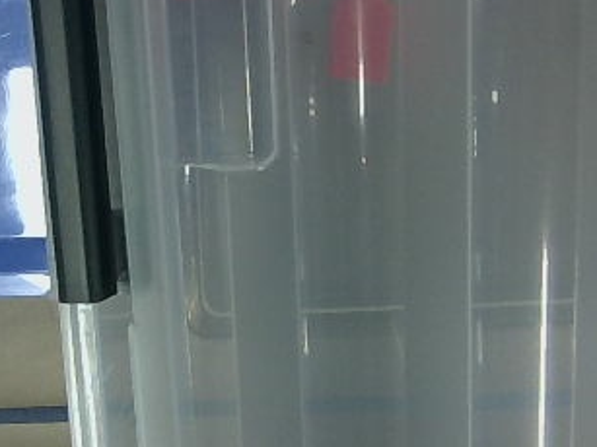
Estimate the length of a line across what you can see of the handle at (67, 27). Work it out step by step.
Real span ≈ 2.2 cm
Edges: (33, 30), (103, 25)
Span in pixels = sqrt((103 - 33)^2 + (30 - 25)^2) = 70 px
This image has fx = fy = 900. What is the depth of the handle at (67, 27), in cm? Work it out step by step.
Depth = focal length * real span / span in pixels = 900 * 2.2 / 70 = 28.3 cm
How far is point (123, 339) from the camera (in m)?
0.321
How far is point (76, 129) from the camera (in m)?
0.294
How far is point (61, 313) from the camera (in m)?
0.319
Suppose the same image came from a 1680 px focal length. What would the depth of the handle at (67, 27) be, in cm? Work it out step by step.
Depth = focal length * real span / span in pixels = 1680 * 2.2 / 70 = 52.8 cm
